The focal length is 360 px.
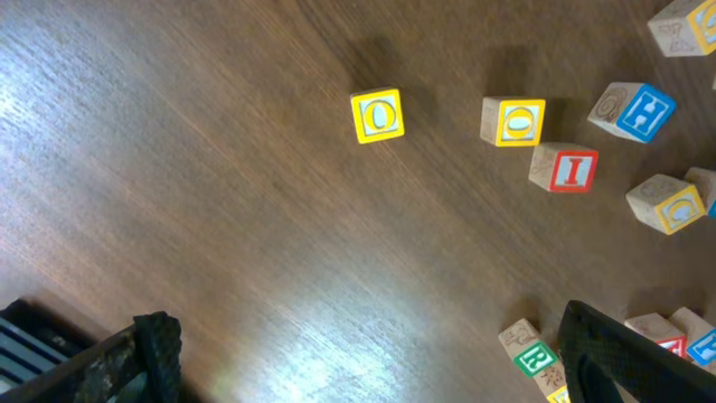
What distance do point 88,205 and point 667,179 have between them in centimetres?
44.4

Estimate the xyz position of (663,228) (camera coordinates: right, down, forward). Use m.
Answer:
(0.231, 0.020, 0.271)

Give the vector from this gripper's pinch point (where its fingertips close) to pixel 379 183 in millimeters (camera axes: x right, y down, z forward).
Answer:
(18, -49, 186)

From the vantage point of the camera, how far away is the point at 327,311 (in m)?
0.321

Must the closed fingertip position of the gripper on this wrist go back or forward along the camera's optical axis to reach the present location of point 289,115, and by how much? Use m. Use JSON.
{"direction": "forward", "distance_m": 0.165}

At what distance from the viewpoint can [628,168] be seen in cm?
28.5

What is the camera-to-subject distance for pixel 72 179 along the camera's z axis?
27.0cm

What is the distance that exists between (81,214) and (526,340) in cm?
38.1

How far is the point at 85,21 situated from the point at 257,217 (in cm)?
17.1

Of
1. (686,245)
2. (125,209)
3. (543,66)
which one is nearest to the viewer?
(543,66)

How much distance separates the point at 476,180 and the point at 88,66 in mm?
287

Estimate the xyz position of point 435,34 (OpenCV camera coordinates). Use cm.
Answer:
(5.3, -11.4, 24.6)

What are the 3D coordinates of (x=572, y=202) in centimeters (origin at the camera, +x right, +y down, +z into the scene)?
(17.4, 0.0, 29.3)

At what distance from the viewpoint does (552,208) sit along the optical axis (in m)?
0.294

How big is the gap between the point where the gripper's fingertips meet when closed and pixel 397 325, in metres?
0.248

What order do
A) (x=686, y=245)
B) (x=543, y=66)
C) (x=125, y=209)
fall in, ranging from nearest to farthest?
(x=543, y=66)
(x=125, y=209)
(x=686, y=245)

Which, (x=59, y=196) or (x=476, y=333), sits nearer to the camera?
(x=59, y=196)

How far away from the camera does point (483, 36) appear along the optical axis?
247 millimetres

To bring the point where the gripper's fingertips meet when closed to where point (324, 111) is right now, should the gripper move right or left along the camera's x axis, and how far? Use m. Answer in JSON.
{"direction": "left", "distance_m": 0.023}

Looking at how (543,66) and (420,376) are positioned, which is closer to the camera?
(543,66)

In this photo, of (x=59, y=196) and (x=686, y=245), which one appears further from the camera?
(x=686, y=245)

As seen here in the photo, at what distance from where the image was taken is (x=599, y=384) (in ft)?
0.254

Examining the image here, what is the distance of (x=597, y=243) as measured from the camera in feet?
1.008

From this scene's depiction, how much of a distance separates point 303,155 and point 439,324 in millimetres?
194

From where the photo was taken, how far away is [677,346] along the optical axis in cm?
31.2

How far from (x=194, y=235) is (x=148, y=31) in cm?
14.9

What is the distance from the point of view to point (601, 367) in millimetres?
73
